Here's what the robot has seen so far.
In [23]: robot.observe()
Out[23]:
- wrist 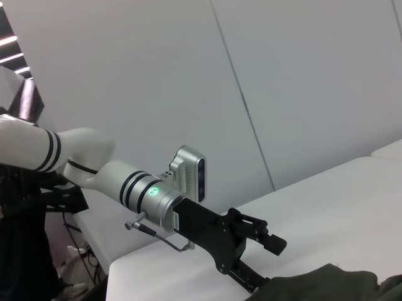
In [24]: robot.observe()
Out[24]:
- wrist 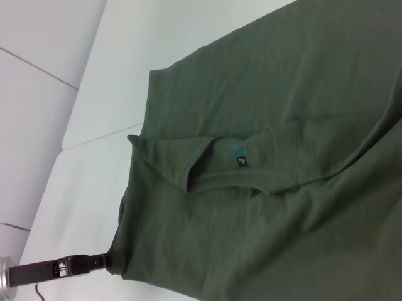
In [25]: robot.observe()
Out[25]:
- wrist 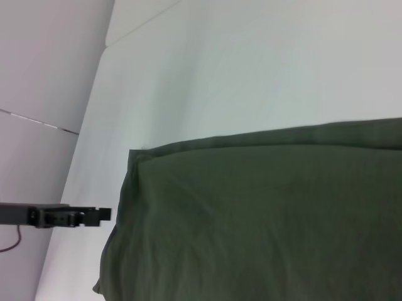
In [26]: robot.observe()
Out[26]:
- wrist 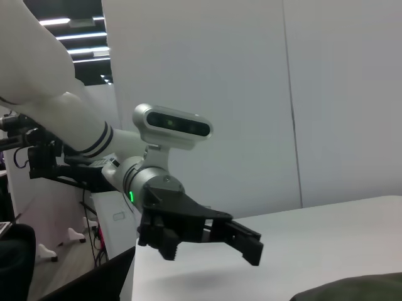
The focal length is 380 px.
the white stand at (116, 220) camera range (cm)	168.5
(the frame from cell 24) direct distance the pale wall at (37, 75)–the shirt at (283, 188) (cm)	81.3
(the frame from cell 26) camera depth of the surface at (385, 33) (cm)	88.8
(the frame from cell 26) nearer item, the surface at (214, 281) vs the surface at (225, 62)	surface at (214, 281)
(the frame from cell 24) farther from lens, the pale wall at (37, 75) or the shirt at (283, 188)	pale wall
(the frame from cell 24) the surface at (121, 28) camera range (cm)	96.1
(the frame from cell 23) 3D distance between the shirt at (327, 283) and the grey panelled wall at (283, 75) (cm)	54.9
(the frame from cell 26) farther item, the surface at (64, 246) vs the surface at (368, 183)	surface at (64, 246)
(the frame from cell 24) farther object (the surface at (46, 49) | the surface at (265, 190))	surface at (46, 49)
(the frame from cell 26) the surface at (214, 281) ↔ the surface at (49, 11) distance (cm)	495.3
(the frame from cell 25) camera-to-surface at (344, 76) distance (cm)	30.8
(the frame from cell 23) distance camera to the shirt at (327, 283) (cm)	40.8
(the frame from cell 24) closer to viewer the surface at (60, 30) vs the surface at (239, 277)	surface at (239, 277)
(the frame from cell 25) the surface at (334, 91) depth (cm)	31.2
